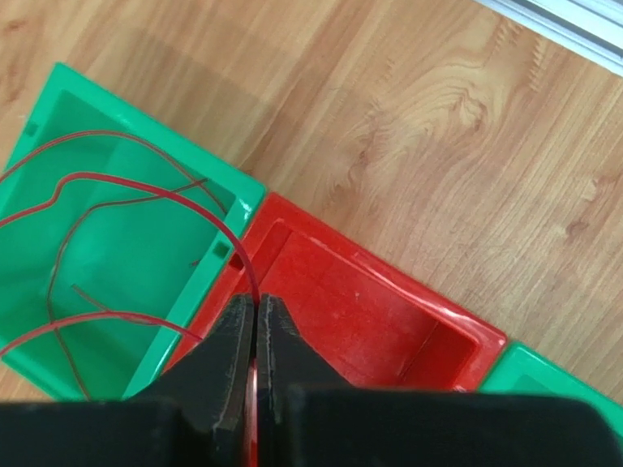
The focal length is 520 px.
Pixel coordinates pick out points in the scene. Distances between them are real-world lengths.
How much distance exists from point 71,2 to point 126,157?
0.346 ft

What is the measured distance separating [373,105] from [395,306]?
11.5 cm

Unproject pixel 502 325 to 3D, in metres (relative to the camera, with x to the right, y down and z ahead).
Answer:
(0.105, 0.052, 0.303)

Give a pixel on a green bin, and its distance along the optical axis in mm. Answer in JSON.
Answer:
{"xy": [144, 254], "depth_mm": 319}

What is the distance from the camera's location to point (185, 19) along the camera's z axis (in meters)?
0.312

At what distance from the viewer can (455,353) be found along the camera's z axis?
0.806 feet

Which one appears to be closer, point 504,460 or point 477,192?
point 504,460

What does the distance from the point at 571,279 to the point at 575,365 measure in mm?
47

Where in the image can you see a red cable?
(108, 177)

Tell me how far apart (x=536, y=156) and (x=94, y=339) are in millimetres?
284

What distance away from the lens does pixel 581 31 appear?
32.0 cm

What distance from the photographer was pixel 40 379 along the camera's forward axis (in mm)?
283

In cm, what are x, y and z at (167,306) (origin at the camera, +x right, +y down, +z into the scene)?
(-9.0, 4.6, 31.9)

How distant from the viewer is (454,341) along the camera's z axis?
254mm

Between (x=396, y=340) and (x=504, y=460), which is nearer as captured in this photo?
(x=504, y=460)

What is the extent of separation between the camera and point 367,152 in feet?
1.004

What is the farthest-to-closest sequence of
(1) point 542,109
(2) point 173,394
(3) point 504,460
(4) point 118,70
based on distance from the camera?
(4) point 118,70 > (1) point 542,109 > (2) point 173,394 > (3) point 504,460

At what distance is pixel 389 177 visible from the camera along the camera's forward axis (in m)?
0.305

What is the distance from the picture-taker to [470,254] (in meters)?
0.303
